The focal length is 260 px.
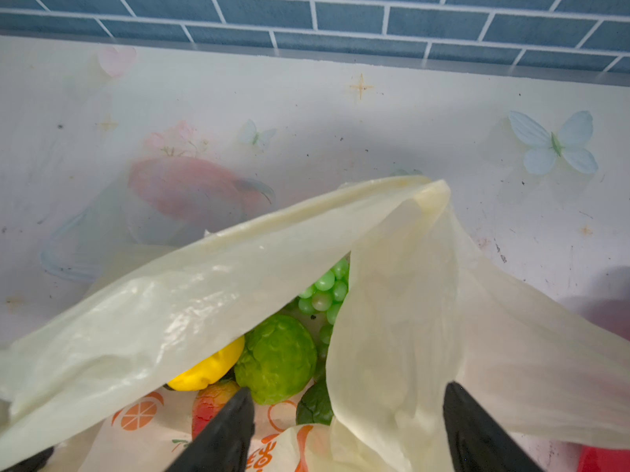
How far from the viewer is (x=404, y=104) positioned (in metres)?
0.34

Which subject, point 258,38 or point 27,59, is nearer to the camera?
point 258,38

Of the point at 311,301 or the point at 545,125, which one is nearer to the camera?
the point at 311,301

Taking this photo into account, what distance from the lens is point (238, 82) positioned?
0.38 m

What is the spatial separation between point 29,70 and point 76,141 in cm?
14.1

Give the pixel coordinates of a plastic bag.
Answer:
(411, 327)

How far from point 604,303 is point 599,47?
304mm

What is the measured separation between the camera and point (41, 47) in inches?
17.14

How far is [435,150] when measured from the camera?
324mm

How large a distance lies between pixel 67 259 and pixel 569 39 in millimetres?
664

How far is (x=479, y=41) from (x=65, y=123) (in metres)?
0.56

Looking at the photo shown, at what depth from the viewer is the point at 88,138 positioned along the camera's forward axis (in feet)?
1.26

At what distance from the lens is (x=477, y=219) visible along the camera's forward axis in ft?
0.97

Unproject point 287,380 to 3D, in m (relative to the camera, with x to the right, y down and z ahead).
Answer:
(-0.023, 0.119, 0.235)

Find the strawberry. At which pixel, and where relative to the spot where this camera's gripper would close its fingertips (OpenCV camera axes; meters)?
(208, 402), offset (-0.103, 0.084, 0.148)

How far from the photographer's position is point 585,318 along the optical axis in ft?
0.84

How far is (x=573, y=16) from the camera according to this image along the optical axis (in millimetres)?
286

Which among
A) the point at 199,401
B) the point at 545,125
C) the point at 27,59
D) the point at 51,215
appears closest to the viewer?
the point at 199,401

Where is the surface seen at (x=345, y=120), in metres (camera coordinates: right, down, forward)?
(0.041, -0.140, 0.348)
